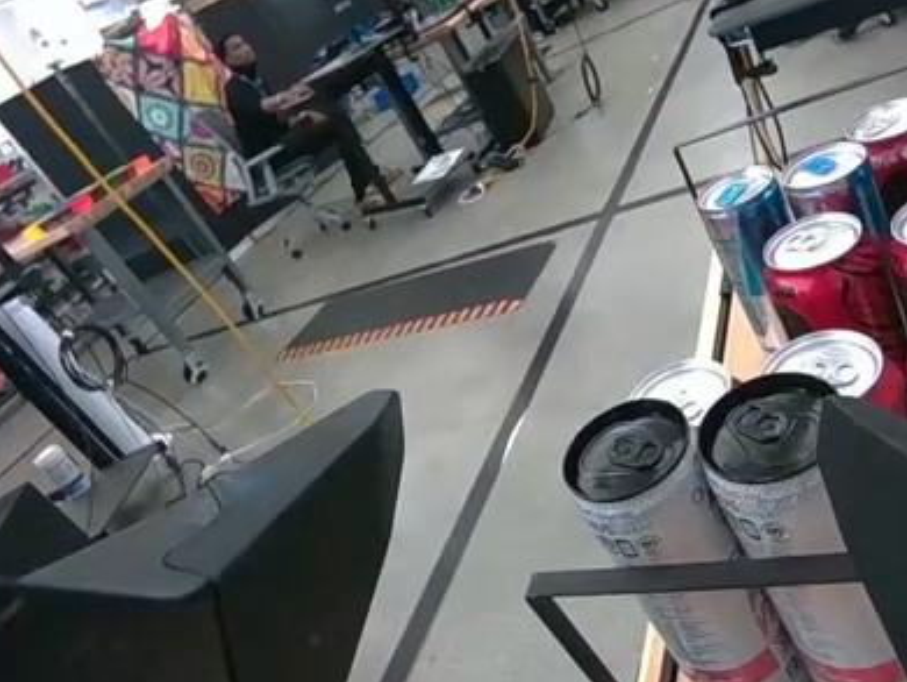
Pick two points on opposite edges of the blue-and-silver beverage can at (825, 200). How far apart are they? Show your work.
True size: about 4.9 cm
Edges: (792, 211), (874, 185)
Size in pixels = sqrt((874 - 792)^2 + (211 - 185)^2) = 86 px
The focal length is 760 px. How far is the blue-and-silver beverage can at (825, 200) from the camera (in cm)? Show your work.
Distance = focal length * true size / size in pixels = 760 * 4.9 / 86 = 43.3 cm
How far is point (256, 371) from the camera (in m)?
3.655
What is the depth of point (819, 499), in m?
0.254
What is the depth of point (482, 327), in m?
2.918
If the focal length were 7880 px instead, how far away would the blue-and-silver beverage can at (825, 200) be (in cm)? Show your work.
Distance = focal length * true size / size in pixels = 7880 * 4.9 / 86 = 449.0 cm
